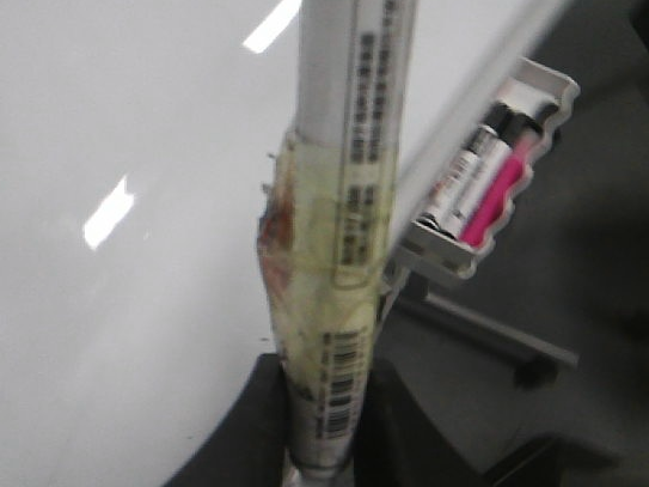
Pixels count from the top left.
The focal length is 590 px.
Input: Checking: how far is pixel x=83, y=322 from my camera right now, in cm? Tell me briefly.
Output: Pixel x=83, y=322 appears at a camera distance of 18 cm.
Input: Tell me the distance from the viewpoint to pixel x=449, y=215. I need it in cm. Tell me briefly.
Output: From the viewpoint of this photo, pixel x=449, y=215 is 44 cm away.
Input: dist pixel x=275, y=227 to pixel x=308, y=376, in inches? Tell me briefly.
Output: Pixel x=275, y=227 and pixel x=308, y=376 are 1 in apart.
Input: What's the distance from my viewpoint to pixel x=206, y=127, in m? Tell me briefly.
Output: Measured from the camera, pixel x=206, y=127 is 0.21 m away.
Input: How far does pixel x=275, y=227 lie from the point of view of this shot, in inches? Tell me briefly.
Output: Pixel x=275, y=227 is at a depth of 4 in.
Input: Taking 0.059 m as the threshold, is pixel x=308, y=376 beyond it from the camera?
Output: yep
